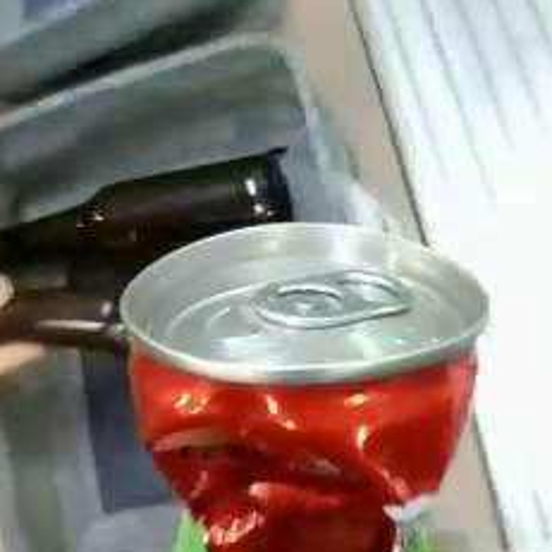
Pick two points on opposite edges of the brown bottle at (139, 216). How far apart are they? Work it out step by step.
Physical span ≈ 4.4 cm
Edges: (132, 179), (146, 250)
Span in the image = √((146 - 132)² + (250 - 179)²) = 72 px
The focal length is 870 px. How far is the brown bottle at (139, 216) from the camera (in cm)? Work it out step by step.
Depth = focal length × physical span / span in the image = 870 × 4.4 / 72 = 53.2 cm
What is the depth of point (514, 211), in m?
0.65
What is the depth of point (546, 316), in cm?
62.2
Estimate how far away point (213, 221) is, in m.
0.50
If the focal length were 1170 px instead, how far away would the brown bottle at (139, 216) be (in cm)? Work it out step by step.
Depth = focal length × physical span / span in the image = 1170 × 4.4 / 72 = 71.5 cm
